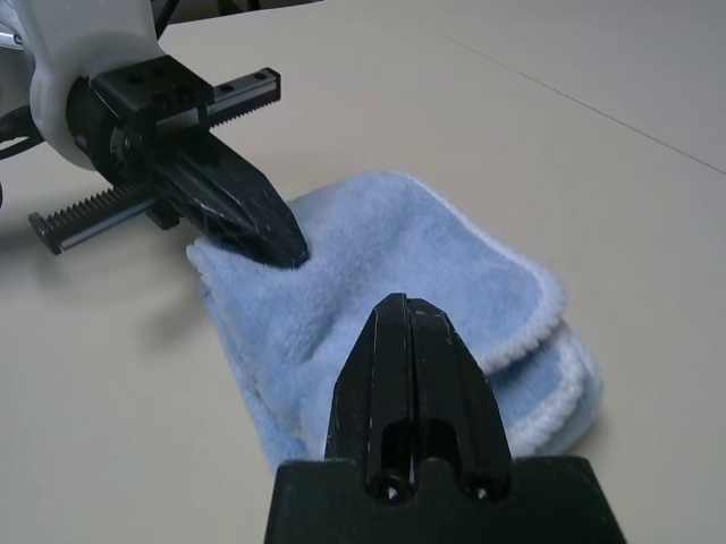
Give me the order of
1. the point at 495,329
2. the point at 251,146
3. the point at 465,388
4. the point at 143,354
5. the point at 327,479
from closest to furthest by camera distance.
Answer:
the point at 327,479 < the point at 465,388 < the point at 495,329 < the point at 143,354 < the point at 251,146

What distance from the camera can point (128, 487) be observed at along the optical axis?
175 mm

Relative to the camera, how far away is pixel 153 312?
240mm

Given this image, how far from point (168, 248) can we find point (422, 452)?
0.24 m

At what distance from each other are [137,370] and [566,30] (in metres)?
0.65

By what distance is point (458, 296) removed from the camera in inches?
6.94

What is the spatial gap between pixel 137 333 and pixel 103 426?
5.1cm

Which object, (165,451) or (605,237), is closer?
(165,451)

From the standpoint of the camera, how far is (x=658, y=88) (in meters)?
0.45

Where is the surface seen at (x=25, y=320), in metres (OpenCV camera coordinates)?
(-0.177, 0.025, 0.236)

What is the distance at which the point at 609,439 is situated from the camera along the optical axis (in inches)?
7.33

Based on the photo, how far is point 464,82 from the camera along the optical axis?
1.504ft

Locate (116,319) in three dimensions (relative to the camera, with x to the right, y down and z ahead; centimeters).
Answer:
(-12.9, 2.4, 23.7)

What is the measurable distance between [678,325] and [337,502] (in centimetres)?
23.8

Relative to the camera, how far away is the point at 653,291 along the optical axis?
0.25 meters

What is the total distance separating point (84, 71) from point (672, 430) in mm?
297

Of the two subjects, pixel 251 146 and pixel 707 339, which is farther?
pixel 251 146

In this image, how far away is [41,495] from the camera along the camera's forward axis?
0.17 m

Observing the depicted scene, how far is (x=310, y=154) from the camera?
0.35m

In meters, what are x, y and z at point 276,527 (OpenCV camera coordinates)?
(-0.011, 0.033, 0.058)

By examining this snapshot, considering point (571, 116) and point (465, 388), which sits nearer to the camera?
point (465, 388)

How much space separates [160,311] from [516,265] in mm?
182

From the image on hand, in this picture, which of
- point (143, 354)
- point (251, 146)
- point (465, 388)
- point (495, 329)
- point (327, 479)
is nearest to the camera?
point (327, 479)
